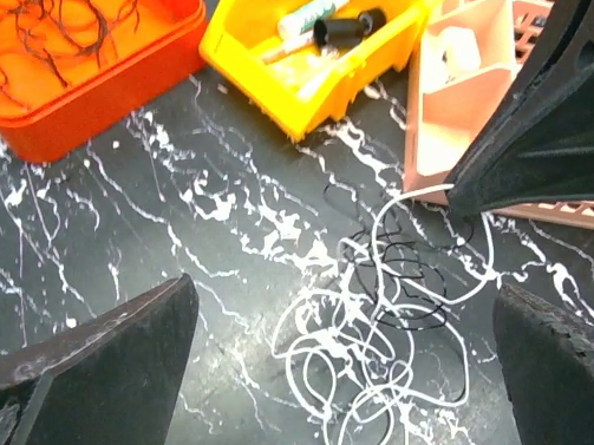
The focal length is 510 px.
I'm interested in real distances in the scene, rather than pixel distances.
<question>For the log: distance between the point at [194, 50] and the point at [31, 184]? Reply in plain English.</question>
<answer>The actual distance between the point at [194, 50] and the point at [31, 184] is close to 167 millimeters.</answer>
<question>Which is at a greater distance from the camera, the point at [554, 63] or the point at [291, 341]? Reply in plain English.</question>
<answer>Of the point at [554, 63] and the point at [291, 341], the camera is farther from the point at [291, 341].</answer>
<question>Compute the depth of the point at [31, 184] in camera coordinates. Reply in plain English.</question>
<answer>The point at [31, 184] has a depth from the camera of 409 millimeters.</answer>
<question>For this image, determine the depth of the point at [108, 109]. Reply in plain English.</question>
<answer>The distance between the lens and the point at [108, 109] is 418 millimeters.</answer>
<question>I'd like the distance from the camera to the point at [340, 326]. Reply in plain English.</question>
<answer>The photo places the point at [340, 326] at a depth of 385 millimeters.</answer>
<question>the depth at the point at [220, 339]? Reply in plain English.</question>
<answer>The point at [220, 339] has a depth from the camera of 374 millimeters.</answer>
